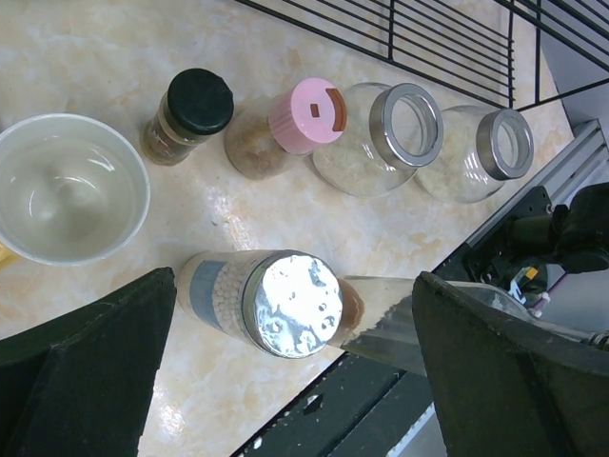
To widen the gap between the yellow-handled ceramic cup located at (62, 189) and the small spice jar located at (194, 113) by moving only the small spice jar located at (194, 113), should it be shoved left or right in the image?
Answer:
right
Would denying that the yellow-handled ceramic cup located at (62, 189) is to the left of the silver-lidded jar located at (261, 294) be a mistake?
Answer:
yes
